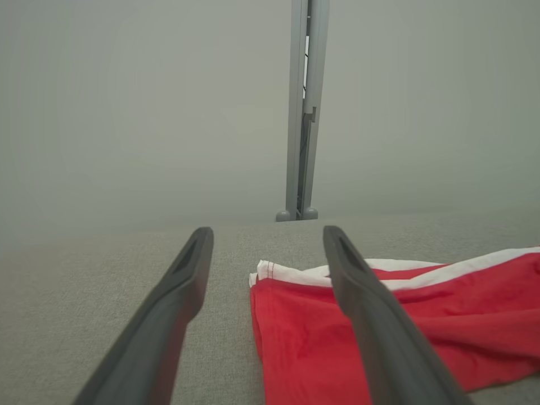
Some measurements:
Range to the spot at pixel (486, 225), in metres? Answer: about 0.432 metres
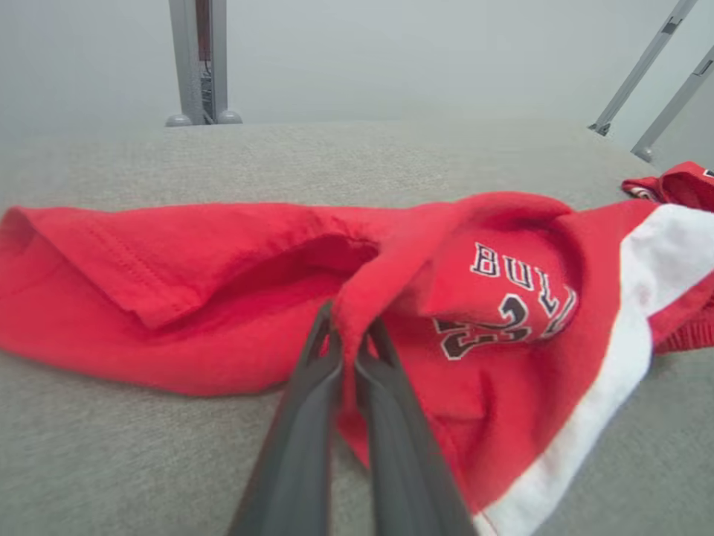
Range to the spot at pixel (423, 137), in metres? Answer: about 0.404 metres
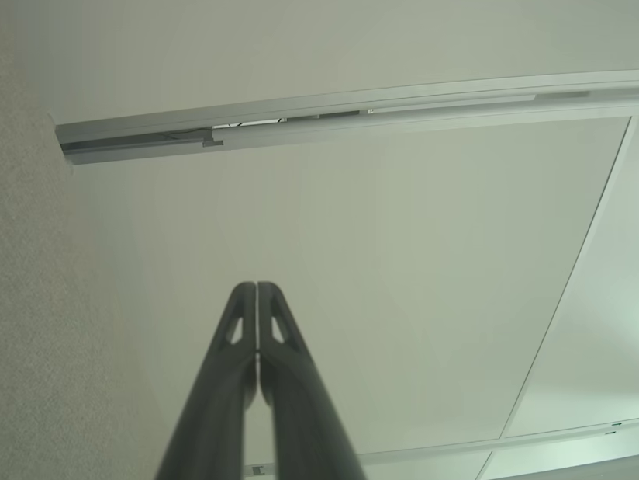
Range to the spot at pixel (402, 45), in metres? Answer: about 0.625 metres
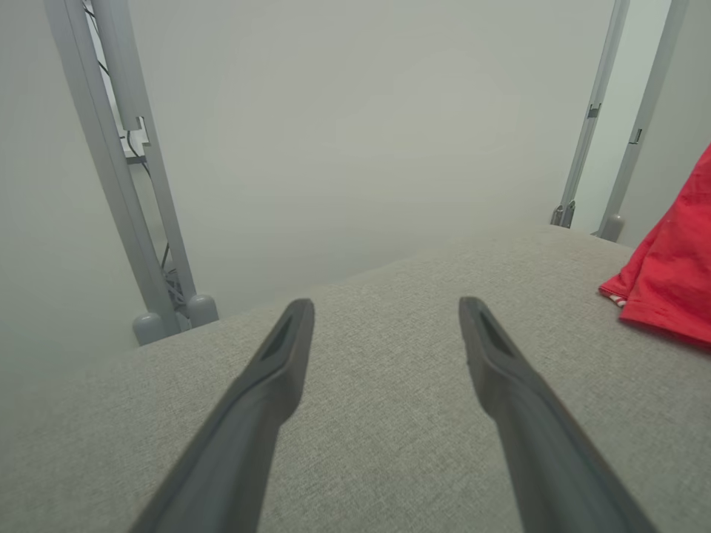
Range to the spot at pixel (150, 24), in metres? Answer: about 0.440 metres
